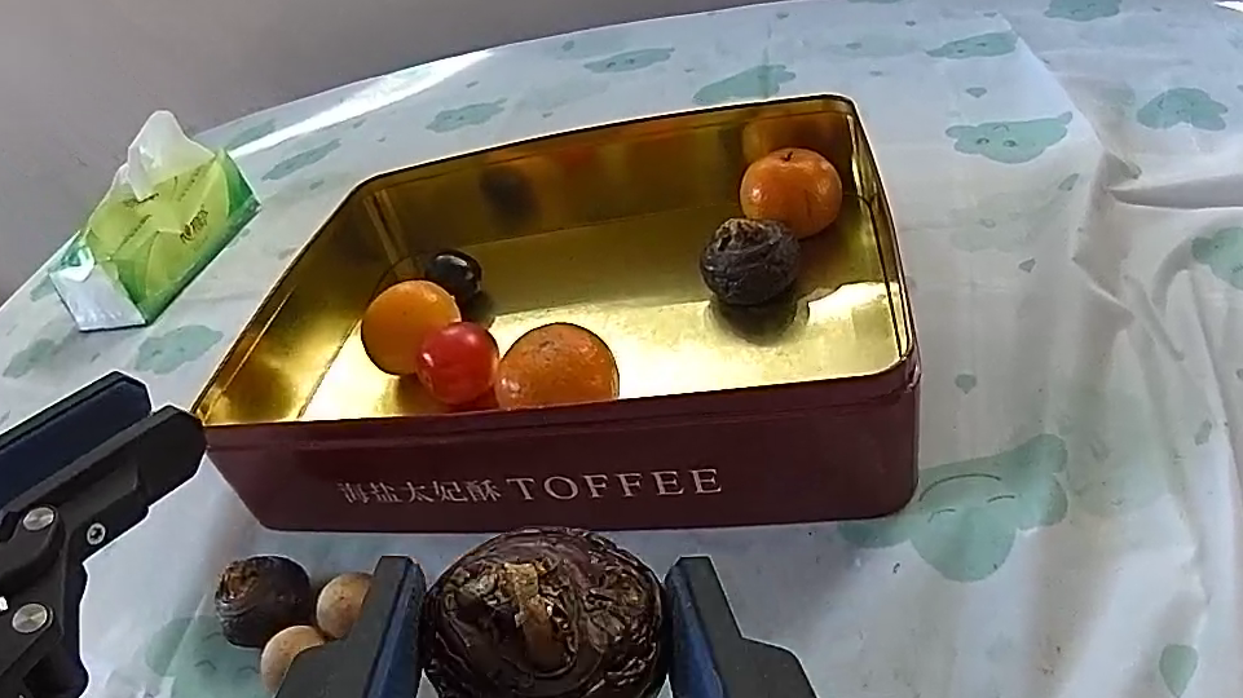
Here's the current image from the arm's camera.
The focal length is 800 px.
With only the camera's flash lighting them and equally reflective surfaces, which should I tell someone will look brighter, the red tomato at 457,358 or the dark wrinkled fruit at 543,632?
[A] the dark wrinkled fruit
[B] the red tomato
[A]
In a camera frame with z pointing forward, is the z-offset from the dark wrinkled fruit at 543,632 to the small dark round fruit at 752,260 positive or negative?
[A] positive
[B] negative
[A]
Suppose the image is a map with north at the bottom. Is the dark wrinkled fruit at 543,632 north of the small dark round fruit at 752,260?
[A] yes
[B] no
[A]
The red tomato at 457,358 is not as close as the small dark round fruit at 752,260 to which side edge of the photo, left or right?
[A] left
[B] right
[B]
